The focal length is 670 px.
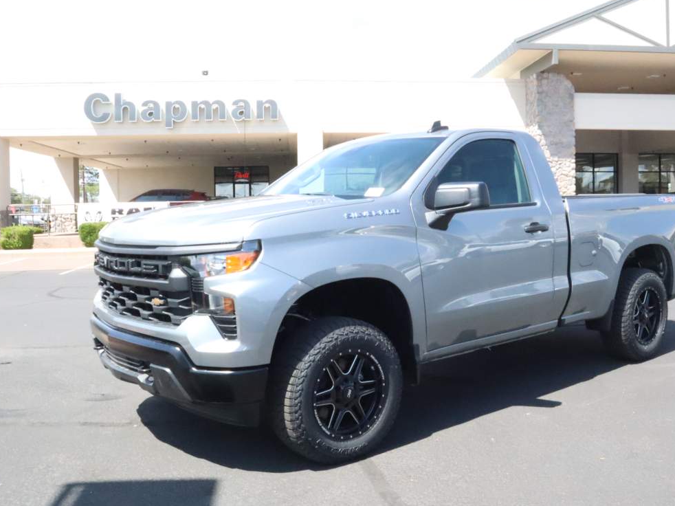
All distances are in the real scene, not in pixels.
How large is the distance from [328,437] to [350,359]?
0.46 m

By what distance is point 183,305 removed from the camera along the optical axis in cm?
373

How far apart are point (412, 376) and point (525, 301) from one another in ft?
3.52

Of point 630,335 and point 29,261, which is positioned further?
point 29,261

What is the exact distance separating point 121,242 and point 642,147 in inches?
1243

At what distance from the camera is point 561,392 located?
17.2 ft

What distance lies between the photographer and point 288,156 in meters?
34.0

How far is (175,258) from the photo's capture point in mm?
3749

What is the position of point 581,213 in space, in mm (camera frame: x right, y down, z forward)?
(1962, -318, 5353)

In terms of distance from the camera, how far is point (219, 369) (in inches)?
140

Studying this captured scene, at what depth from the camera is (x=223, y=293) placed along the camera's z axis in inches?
140

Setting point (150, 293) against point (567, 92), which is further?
point (567, 92)

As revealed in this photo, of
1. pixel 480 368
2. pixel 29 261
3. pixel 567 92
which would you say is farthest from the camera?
pixel 567 92

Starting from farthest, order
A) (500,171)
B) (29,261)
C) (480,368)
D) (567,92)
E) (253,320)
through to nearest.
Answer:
1. (567,92)
2. (29,261)
3. (480,368)
4. (500,171)
5. (253,320)

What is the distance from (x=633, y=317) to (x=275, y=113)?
18837 mm

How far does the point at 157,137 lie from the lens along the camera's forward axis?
2415 cm

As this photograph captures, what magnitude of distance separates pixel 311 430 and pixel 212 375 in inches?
25.1

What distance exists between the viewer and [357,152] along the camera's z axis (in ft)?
16.9

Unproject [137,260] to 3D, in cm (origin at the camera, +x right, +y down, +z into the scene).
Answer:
(-117, 5, 399)

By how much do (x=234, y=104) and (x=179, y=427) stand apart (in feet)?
64.5

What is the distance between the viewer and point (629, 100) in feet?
78.1

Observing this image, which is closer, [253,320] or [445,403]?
[253,320]

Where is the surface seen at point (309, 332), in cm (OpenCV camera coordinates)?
(-16, 45, 383)
